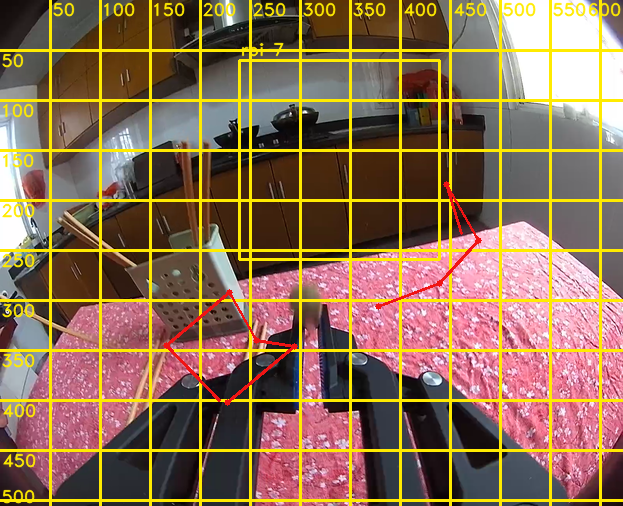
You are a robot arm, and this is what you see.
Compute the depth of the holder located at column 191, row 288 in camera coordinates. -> 26.8 centimeters
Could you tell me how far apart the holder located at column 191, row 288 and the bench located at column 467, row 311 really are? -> 35.8 centimeters
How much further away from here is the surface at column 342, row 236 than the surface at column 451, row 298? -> 124.8 centimeters
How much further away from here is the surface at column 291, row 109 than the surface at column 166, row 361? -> 103.9 centimeters
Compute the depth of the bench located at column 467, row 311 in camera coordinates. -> 26.5 centimeters
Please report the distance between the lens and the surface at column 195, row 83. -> 136.5 centimeters
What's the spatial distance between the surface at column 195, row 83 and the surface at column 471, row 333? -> 211.6 centimeters
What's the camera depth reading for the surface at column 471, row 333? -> 23.3 centimeters
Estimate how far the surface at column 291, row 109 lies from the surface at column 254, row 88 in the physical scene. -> 48.4 centimeters
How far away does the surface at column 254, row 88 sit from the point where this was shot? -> 147.2 centimeters
